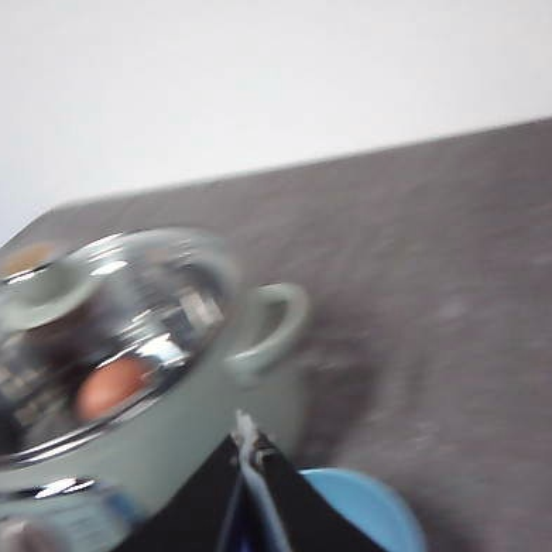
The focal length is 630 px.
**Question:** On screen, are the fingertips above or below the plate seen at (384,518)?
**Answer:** above

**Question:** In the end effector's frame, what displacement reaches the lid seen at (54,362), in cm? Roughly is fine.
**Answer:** 15 cm to the left; 14 cm down; 35 cm forward

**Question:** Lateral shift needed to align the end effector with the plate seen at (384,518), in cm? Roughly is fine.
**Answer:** 7 cm to the right

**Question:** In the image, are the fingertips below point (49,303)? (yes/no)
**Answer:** yes

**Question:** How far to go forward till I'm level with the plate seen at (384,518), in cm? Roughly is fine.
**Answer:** 16 cm

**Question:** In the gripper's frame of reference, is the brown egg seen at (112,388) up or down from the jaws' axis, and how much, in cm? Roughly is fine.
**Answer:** 13 cm down

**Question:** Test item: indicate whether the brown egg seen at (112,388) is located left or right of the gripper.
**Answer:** left

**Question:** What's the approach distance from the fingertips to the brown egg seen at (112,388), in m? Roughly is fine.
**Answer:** 0.29 m

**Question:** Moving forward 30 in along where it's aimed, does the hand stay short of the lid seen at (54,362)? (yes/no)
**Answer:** no

